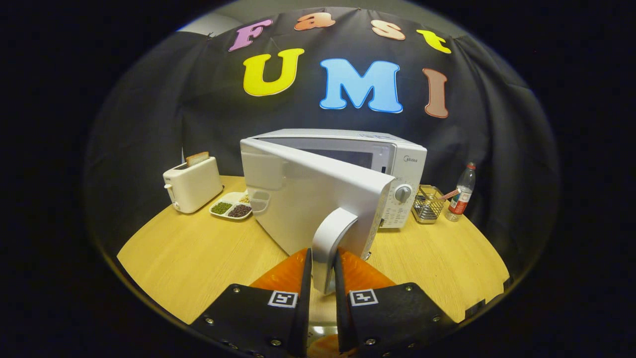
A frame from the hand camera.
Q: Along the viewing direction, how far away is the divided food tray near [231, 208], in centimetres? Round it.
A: 45 centimetres
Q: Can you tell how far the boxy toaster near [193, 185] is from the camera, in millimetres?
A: 405 millimetres
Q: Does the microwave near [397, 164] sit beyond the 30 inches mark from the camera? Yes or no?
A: No
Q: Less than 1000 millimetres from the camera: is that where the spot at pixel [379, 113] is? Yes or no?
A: Yes
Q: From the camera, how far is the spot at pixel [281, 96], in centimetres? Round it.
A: 60 centimetres
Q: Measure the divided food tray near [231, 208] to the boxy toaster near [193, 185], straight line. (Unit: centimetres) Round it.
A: 16 centimetres
